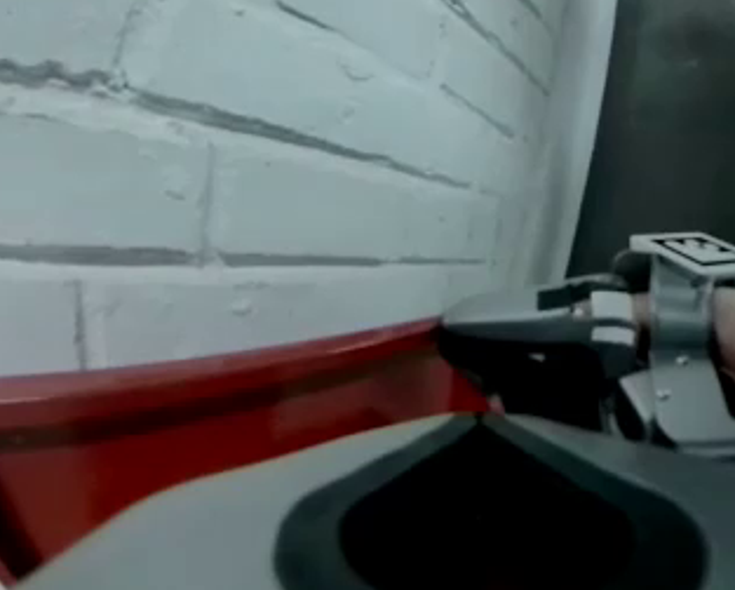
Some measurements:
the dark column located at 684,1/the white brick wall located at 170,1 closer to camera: white brick wall
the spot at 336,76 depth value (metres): 0.173
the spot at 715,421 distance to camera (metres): 0.090
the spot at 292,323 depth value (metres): 0.210
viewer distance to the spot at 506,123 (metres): 0.270
